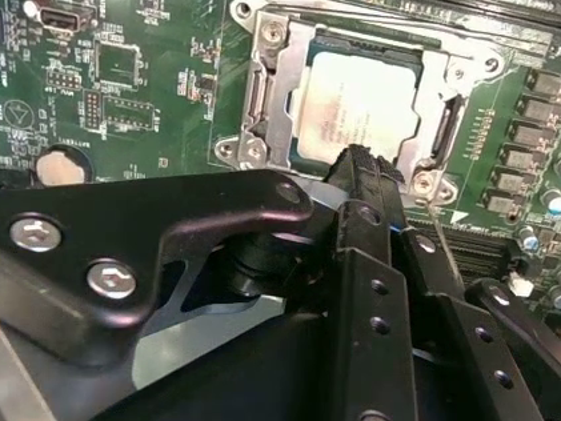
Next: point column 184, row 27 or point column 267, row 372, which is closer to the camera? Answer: point column 267, row 372
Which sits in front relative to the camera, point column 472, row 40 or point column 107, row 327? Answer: point column 107, row 327
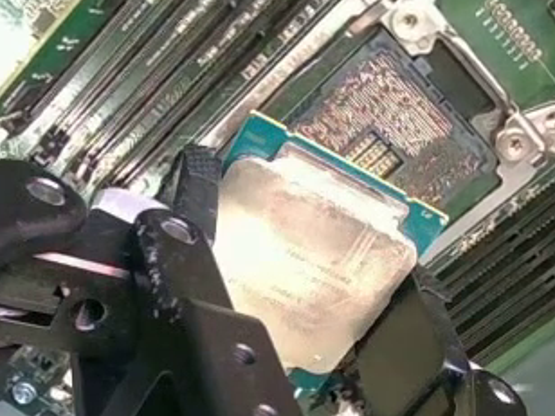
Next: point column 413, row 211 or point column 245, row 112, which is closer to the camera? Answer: point column 413, row 211
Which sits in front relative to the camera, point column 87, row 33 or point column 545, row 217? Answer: point column 87, row 33
